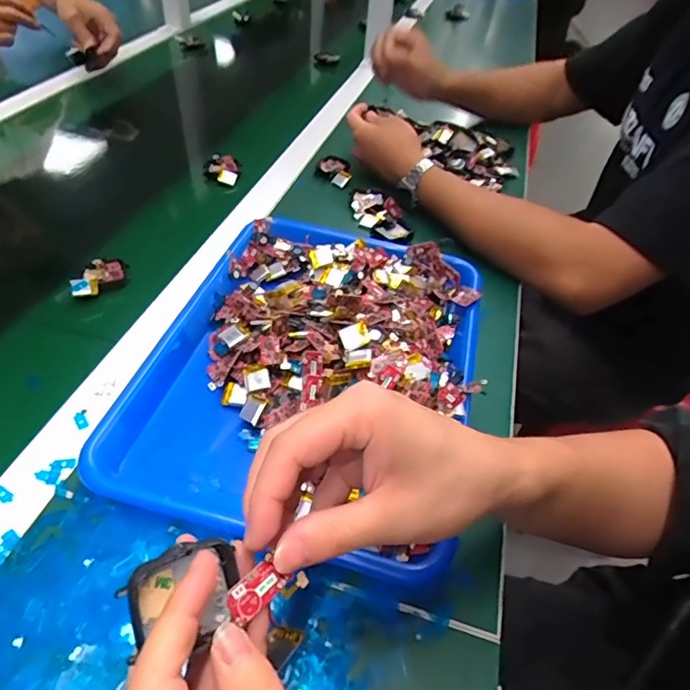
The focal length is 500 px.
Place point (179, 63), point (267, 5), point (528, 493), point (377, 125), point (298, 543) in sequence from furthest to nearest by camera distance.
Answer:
point (267, 5), point (179, 63), point (377, 125), point (528, 493), point (298, 543)

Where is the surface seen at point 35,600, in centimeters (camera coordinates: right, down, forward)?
(-17.9, 14.8, 29.0)

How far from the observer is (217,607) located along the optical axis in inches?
8.16

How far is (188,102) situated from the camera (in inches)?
44.77

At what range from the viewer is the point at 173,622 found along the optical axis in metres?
0.173

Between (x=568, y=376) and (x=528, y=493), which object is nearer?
(x=528, y=493)

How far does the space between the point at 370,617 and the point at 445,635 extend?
46 mm

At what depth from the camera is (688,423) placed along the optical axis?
1.119 ft

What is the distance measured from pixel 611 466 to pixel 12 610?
36.3 cm

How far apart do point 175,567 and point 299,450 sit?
0.067 metres

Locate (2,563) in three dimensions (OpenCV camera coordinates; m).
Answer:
(-0.208, 0.132, 0.303)

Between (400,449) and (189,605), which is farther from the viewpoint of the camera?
(400,449)

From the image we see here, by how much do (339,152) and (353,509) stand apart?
1.896 ft

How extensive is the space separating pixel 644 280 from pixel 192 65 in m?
1.006

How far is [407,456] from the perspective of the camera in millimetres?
220

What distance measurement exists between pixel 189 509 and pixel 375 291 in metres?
0.256

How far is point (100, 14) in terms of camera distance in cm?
77.2

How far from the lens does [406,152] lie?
24.12 inches

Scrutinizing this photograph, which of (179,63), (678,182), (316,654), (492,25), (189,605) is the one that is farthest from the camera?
(492,25)

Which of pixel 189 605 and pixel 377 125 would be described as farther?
pixel 377 125

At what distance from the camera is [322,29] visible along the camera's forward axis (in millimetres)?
1749

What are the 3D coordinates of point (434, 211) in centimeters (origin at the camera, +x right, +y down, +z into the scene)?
(10.5, -15.5, 58.3)

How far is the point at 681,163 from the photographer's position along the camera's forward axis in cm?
45.2
